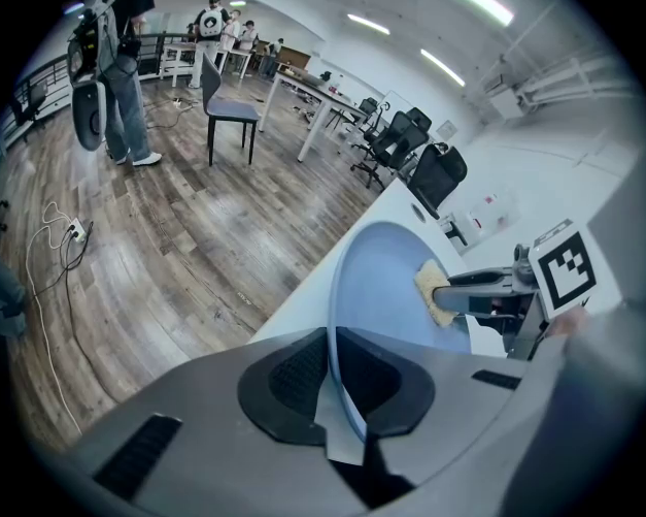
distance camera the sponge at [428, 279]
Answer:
0.190m
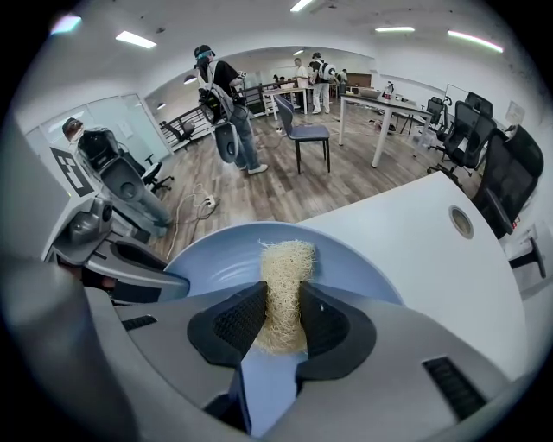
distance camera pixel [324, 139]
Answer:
1.083m
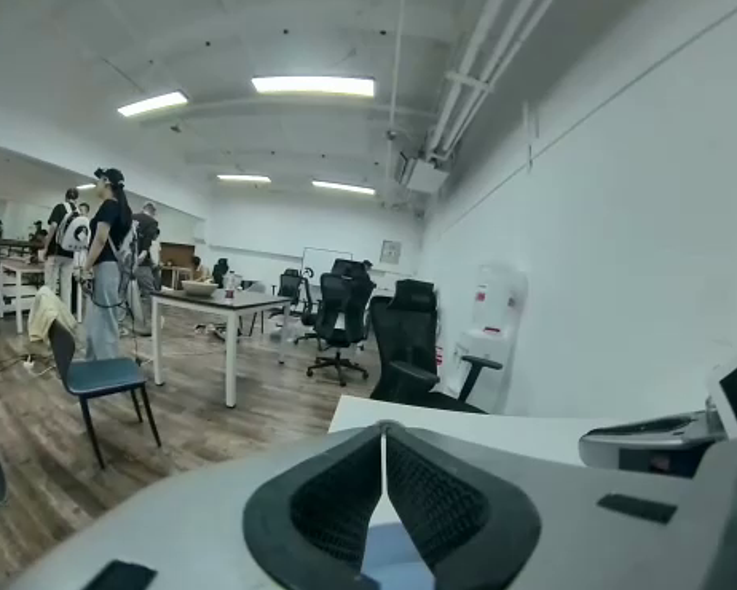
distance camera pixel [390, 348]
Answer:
1.252m
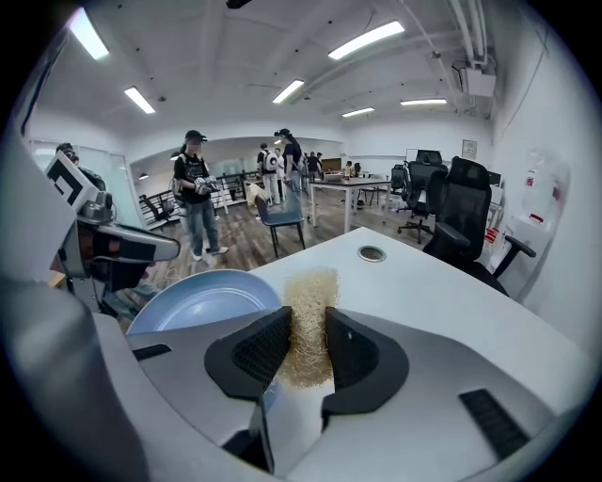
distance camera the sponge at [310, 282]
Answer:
0.112m
